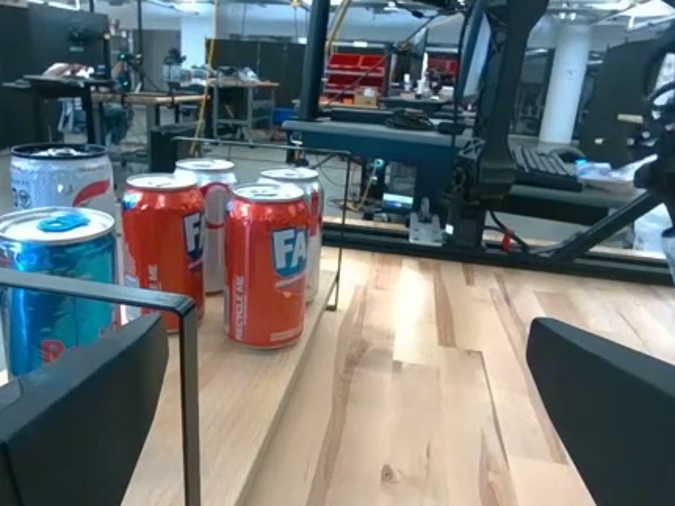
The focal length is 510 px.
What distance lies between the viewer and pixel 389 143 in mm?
1058

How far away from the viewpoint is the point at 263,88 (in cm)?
458.2

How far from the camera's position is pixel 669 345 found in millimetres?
582

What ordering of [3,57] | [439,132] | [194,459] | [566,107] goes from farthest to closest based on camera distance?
[3,57] > [566,107] > [439,132] > [194,459]

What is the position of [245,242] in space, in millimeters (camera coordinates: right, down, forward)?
(-68, -8, 368)

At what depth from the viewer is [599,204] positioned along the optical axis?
1075 millimetres

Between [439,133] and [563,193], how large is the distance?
307 mm

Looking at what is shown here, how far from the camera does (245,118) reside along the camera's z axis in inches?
180.64

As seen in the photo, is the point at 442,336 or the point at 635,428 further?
the point at 442,336

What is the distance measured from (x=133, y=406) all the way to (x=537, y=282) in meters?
0.728

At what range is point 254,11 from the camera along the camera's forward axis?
4.559m

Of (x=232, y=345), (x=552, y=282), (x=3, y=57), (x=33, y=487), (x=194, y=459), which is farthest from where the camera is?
(x=3, y=57)

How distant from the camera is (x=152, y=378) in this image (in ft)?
0.316

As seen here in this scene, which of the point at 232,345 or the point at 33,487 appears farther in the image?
the point at 232,345

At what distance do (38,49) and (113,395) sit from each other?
17.689ft

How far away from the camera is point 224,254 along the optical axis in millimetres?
391

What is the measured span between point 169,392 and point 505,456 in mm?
245

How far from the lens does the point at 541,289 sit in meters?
0.715

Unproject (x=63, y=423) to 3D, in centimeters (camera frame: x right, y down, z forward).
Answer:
(-3.7, 2.3, 6.6)

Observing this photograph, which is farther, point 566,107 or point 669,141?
point 566,107

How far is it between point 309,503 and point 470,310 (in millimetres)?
364

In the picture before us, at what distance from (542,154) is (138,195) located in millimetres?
1222

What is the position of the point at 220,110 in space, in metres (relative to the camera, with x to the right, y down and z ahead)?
(-1.078, -1.300, 4.561)
